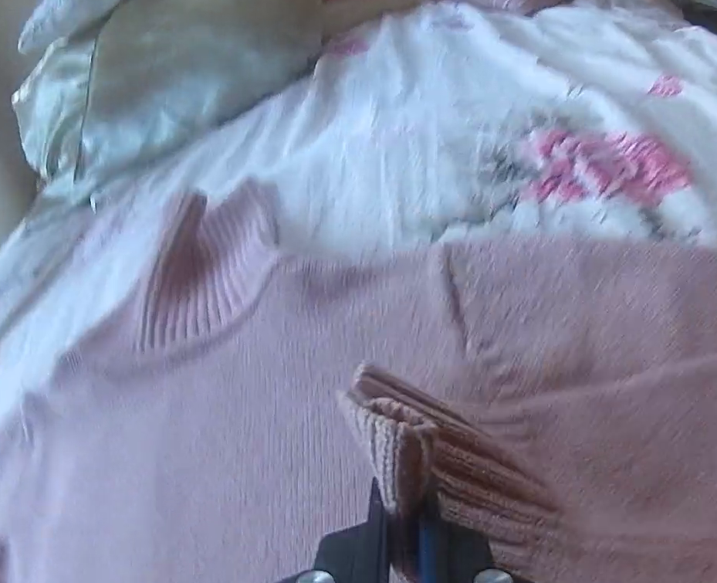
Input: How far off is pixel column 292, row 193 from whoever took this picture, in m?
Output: 0.364 m
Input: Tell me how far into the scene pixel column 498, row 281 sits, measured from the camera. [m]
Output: 0.218 m
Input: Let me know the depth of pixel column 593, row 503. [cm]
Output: 13.2 cm
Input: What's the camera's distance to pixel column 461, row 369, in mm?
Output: 193 mm
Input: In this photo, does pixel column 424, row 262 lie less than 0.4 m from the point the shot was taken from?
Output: yes
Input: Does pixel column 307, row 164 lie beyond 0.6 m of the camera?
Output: no
